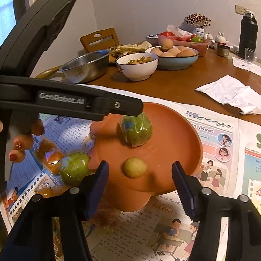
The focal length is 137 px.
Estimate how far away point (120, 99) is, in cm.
11.3
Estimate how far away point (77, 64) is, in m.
0.44
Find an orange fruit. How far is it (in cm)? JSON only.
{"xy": [52, 158], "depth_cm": 15.9}
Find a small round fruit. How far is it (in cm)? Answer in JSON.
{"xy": [134, 167], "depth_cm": 15.0}
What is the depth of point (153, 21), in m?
0.88
